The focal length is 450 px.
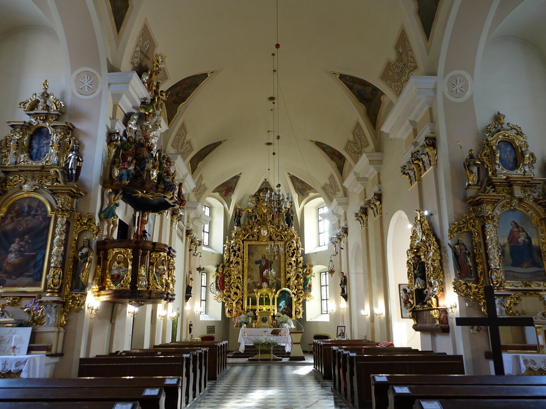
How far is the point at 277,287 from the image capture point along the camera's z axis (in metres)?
19.5

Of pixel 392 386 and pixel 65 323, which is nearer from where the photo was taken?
pixel 392 386

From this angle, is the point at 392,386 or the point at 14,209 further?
the point at 14,209

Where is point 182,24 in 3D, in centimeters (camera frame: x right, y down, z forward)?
(-192, -380, 948)

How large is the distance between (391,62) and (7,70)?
777 cm

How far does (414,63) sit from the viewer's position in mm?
9156

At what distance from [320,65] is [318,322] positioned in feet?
39.6

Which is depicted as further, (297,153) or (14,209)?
(297,153)

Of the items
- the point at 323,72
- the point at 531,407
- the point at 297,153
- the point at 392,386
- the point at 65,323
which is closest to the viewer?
the point at 531,407

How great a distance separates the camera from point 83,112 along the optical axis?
8070mm

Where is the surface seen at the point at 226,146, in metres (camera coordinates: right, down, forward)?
(-1.67, -2.09, 16.06)

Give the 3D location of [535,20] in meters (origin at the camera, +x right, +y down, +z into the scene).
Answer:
(5.07, -3.56, 8.68)

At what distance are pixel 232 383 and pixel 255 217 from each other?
37.0 ft

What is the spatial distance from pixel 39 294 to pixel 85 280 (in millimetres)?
713

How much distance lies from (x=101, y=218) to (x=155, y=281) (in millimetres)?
1454

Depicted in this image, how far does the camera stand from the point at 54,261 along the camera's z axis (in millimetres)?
7207

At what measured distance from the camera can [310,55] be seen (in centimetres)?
1109

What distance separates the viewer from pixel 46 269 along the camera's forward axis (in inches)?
284

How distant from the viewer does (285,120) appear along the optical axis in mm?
14938

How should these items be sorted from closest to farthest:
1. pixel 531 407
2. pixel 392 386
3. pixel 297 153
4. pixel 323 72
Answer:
pixel 531 407
pixel 392 386
pixel 323 72
pixel 297 153

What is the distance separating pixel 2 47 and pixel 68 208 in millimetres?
3798

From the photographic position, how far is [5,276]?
7176 millimetres

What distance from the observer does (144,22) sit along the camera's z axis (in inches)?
344
